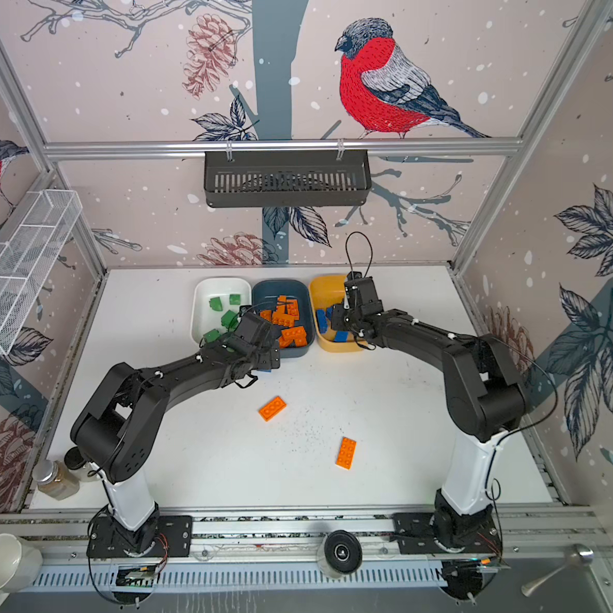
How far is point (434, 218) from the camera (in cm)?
114.6
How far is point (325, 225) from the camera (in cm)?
117.9
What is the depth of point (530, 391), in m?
0.947
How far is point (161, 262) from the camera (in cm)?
126.9
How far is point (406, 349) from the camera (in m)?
0.678
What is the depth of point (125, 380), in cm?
49.8
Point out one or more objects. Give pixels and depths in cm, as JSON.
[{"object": "blue lego brick", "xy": [323, 331], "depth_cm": 105.4}, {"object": "orange lego brick", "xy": [297, 334], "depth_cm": 104.1}, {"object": "orange lego brick lone", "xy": [347, 447], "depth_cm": 85.6}, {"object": "orange lego brick tilted", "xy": [276, 405], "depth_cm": 92.0}]
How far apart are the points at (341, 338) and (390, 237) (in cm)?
40.5
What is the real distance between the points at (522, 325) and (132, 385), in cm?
96.1
